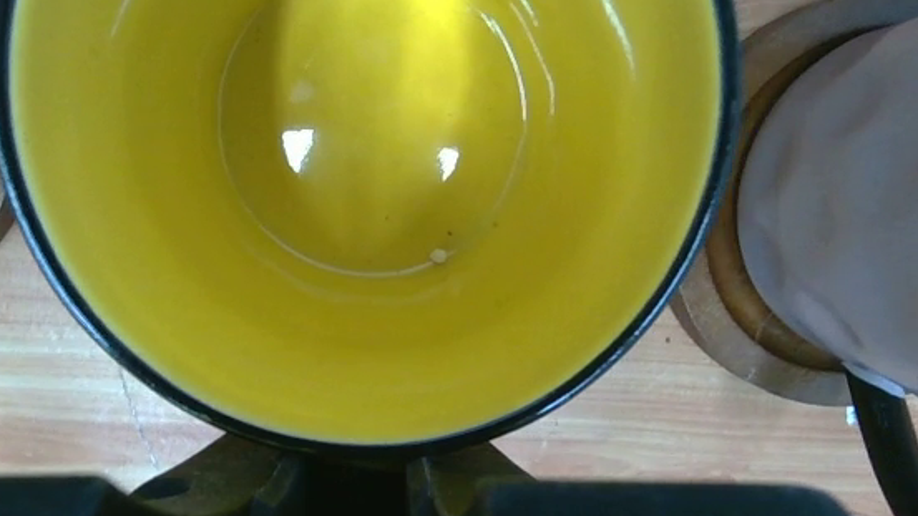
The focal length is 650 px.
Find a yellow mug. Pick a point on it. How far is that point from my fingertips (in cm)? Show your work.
Where the fingertips would meet: pixel (367, 373), depth ≈ 14.9 cm
Yellow mug: pixel (364, 166), depth ≈ 13.7 cm
Ahead = object depth - fingertip depth = 13.7 - 14.9 = -1.2 cm
Right of the fingertips ≈ 0.0 cm
Down from the fingertips ≈ -4.5 cm
Total distance = sqrt(ahead^2 + right^2 + down^2) = sqrt((-1.2)^2 + 0.0^2 + (-4.5)^2) = 4.7 cm
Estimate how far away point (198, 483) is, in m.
0.075
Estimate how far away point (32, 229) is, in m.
0.080
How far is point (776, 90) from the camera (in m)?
0.159
